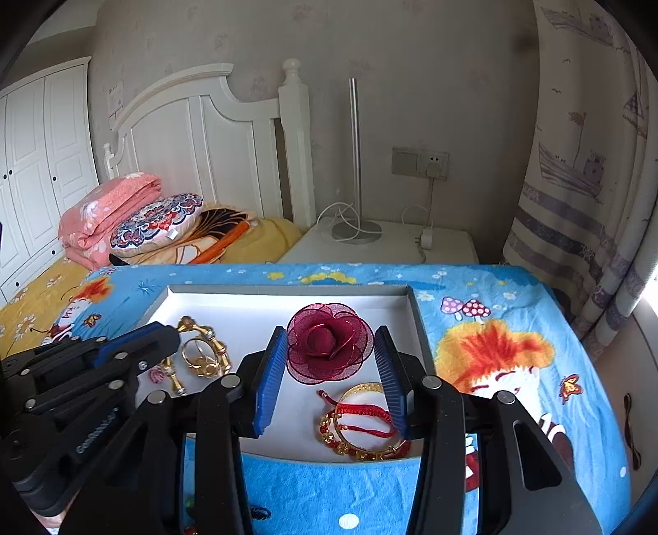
- Tell me which of pixel (223, 211) and pixel (344, 412) is more distant from the lens.
- Pixel (223, 211)
- Can you tell how far pixel (147, 268) is from the camera? Roughly is fine.
- 35cm
- Please give distance of pixel (159, 187) from pixel (147, 268). Roughly is fine.
- 94cm
- Pixel (223, 211) to pixel (313, 198), how far? Roughly is fine.
- 33cm
- Which is nearer to us in this shot, pixel (413, 124) or pixel (313, 198)?
- Pixel (413, 124)
